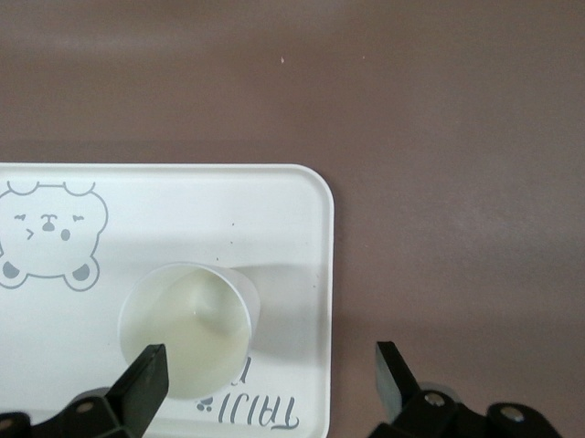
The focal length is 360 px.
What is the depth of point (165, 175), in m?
0.285
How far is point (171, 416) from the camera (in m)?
0.274
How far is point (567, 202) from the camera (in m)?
0.261
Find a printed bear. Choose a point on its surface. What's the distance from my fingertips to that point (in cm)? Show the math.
Where the fingertips would meet: at (271, 349), depth ≈ 16.4 cm
Printed bear: at (51, 225), depth ≈ 29.2 cm
Forward = object depth - fingertip depth = 29.2 - 16.4 = 12.8 cm
Right of the fingertips ≈ -19.1 cm
Down from the fingertips ≈ -5.5 cm
Straight-line distance = √(forward² + right² + down²) = √(12.8² + (-19.1)² + (-5.5)²) = 23.6 cm
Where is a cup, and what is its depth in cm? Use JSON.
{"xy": [197, 309], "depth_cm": 27.7}
